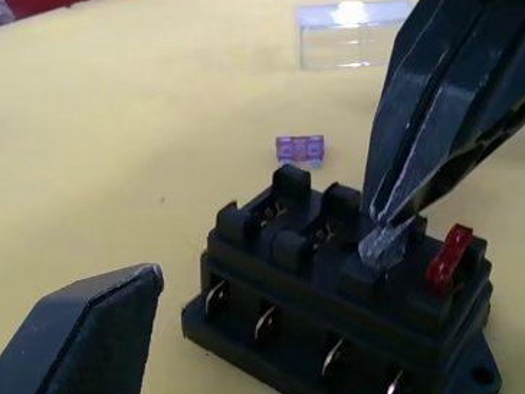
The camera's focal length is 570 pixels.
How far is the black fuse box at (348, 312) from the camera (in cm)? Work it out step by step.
Actual span ≈ 7.5 cm
Endpoints: (200, 259), (496, 365)
Apparent span = √((496 - 200)² + (365 - 259)²) = 314 px
Depth = focal length × actual span / apparent span = 570 × 7.5 / 314 = 13.6 cm
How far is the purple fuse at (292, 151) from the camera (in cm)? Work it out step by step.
Actual span ≈ 1.9 cm
Endpoints: (276, 151), (324, 151)
Apparent span = 324 - 276 = 48 px
Depth = focal length × actual span / apparent span = 570 × 1.9 / 48 = 22.6 cm
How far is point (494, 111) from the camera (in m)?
0.11
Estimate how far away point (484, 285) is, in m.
0.13
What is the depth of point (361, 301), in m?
0.12
